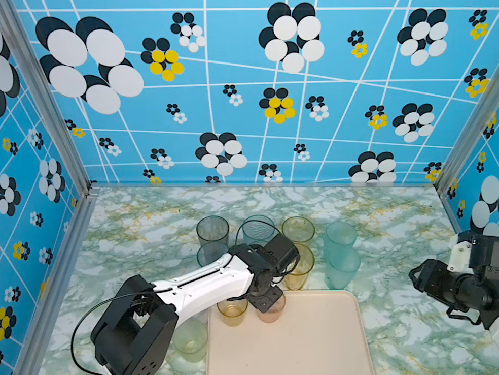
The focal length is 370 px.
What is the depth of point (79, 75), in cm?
97.3
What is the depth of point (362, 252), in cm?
106.6
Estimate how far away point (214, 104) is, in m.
1.049
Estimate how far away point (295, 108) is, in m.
1.062
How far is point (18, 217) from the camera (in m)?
0.925
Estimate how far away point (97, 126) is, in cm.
110.1
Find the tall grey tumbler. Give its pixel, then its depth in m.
(218, 228), 0.965 m
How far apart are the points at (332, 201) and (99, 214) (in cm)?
73.3
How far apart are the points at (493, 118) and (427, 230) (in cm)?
34.7
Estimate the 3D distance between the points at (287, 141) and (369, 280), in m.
0.475
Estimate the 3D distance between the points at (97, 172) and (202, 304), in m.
0.836
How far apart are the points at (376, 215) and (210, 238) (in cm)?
54.0
